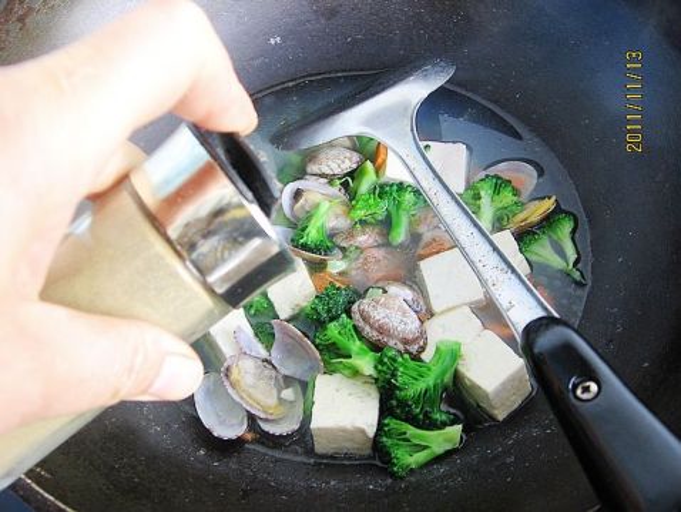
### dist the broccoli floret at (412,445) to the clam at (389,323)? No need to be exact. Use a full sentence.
Between the broccoli floret at (412,445) and the clam at (389,323), the distance is 5 cm.

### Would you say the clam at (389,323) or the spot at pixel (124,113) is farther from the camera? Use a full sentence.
Ranking the clam at (389,323) and the spot at pixel (124,113) by depth, the farther comes out as the clam at (389,323).

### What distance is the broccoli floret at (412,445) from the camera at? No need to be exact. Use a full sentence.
Looking through the camera, the broccoli floret at (412,445) is about 53 cm away.

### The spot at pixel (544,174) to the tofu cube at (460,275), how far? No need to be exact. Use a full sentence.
The direct distance between the spot at pixel (544,174) and the tofu cube at (460,275) works out to 8 cm.

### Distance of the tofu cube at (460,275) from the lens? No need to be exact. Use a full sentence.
The z-distance from the camera to the tofu cube at (460,275) is 56 cm.

